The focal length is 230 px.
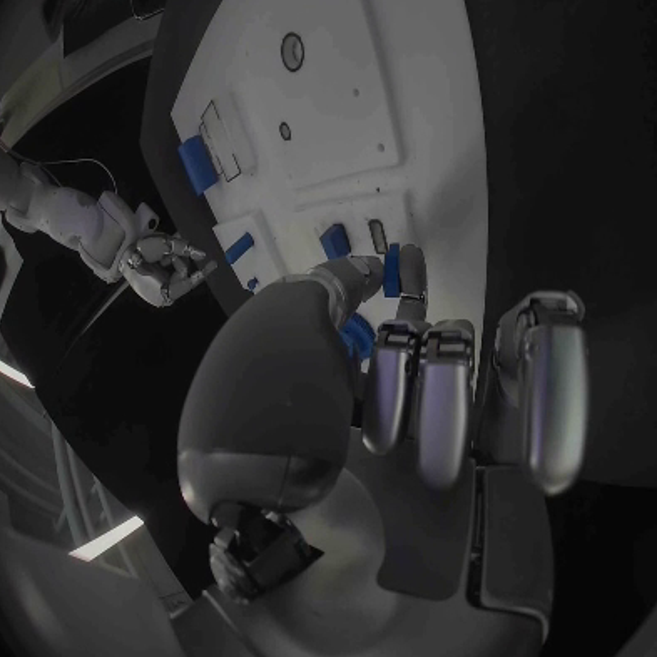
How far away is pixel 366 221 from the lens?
0.506 ft

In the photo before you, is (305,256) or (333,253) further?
(305,256)

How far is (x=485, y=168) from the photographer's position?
8.9 cm

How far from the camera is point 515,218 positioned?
95mm

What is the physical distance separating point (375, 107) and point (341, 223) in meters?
0.08

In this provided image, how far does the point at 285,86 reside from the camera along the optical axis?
0.12m

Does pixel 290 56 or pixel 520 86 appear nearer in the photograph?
pixel 520 86

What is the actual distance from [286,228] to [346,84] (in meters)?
0.14

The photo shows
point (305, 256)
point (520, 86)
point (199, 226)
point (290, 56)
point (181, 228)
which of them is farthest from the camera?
point (181, 228)

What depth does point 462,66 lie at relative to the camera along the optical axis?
6.5cm

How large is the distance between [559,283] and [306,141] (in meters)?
0.19

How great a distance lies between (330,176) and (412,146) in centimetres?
6.3

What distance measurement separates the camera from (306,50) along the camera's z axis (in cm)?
9.7

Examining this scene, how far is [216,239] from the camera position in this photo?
396 mm

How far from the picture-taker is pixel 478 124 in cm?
7.8

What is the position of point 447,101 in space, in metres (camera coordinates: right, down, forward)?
(0.059, -0.094, 0.081)

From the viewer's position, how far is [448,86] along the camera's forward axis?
0.08 meters

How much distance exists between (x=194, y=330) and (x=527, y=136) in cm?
86.7

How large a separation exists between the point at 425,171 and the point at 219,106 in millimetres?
191

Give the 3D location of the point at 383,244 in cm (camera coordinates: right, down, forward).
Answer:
(4.0, -4.9, 15.7)

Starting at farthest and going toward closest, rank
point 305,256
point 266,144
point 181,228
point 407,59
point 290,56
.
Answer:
point 181,228
point 305,256
point 266,144
point 290,56
point 407,59

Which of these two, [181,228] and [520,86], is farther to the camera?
[181,228]

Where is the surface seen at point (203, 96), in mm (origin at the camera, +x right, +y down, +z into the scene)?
(-152, -205, 182)
